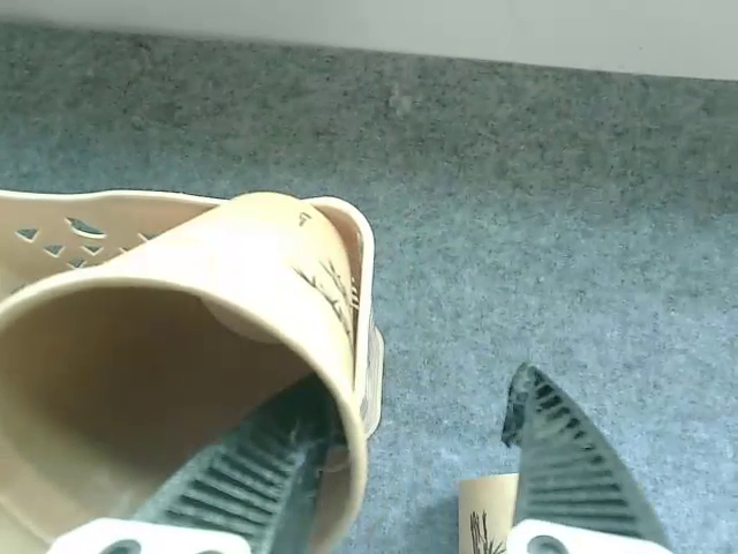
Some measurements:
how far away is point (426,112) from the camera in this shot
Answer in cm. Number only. 36.0
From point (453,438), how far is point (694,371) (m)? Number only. 0.144
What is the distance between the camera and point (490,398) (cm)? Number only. 29.8
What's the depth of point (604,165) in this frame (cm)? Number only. 34.2
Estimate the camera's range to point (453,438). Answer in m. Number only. 0.291
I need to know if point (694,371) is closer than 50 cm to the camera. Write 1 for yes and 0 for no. 1
